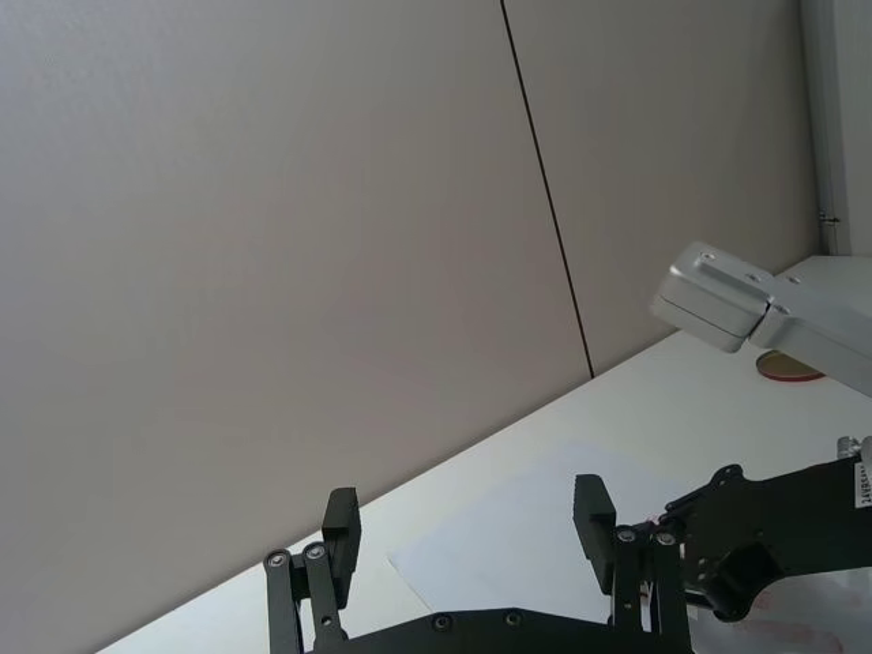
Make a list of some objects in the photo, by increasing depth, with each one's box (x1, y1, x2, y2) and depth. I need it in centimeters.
white paper sheet: [390, 444, 872, 654]; 37.1 cm
brown round lid: [756, 350, 824, 382]; 49.4 cm

